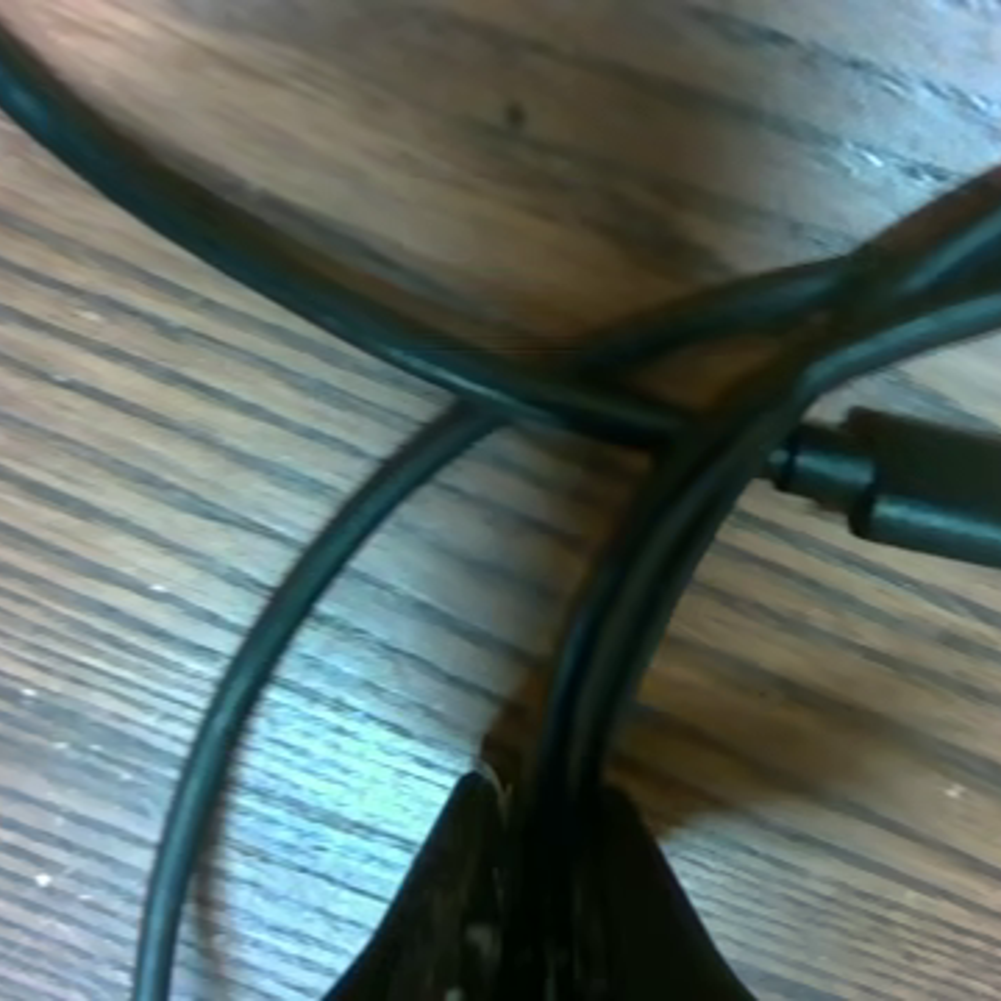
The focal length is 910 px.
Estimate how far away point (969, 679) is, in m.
0.090
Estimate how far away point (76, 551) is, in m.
0.094
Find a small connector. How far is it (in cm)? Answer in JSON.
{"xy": [999, 501], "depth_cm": 7.9}
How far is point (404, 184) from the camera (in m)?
0.080
